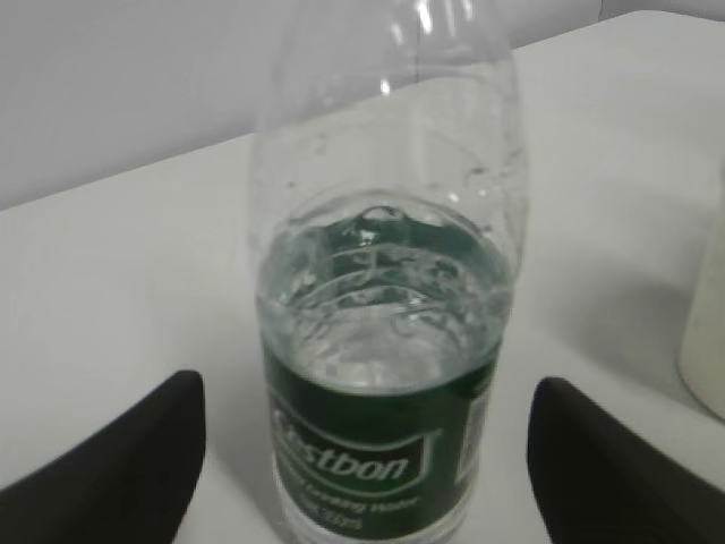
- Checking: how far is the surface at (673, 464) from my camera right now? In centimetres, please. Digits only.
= 9
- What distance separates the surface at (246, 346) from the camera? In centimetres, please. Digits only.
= 24
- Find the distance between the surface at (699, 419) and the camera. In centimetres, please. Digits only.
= 20
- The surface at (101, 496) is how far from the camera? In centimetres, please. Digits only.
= 8
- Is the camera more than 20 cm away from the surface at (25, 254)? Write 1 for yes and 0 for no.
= 1
